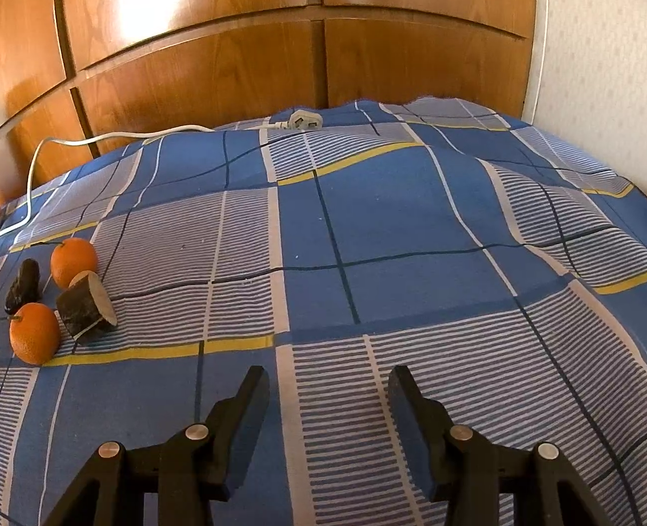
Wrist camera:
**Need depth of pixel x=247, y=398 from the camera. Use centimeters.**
8.9 cm

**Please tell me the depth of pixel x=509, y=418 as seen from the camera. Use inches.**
4.0 in

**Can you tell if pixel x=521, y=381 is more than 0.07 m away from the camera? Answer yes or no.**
yes

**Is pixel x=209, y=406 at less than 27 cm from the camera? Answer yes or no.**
yes

